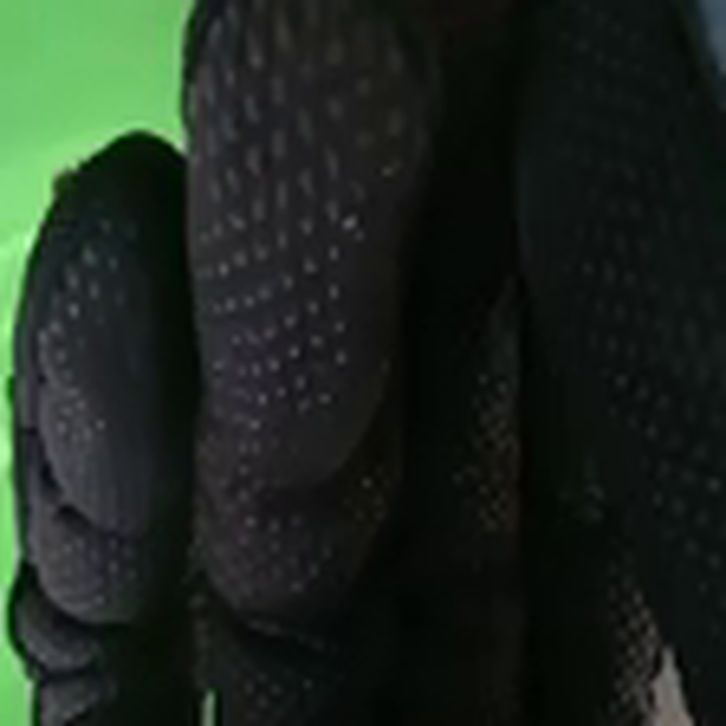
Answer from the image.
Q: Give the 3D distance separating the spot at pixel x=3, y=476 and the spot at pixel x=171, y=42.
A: 46.4cm
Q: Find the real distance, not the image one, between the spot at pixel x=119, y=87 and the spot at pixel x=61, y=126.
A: 9.4cm
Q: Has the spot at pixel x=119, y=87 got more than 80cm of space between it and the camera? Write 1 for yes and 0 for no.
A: 1
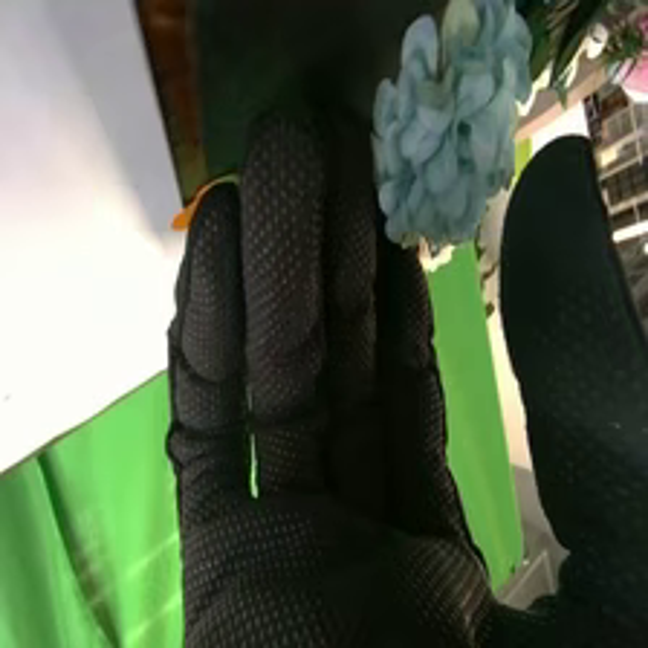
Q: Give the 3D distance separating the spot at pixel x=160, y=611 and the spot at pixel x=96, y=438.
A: 38.7cm
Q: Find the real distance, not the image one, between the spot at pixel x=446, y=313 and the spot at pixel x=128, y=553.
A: 127.6cm
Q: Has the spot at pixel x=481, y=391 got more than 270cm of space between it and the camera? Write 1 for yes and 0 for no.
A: 0
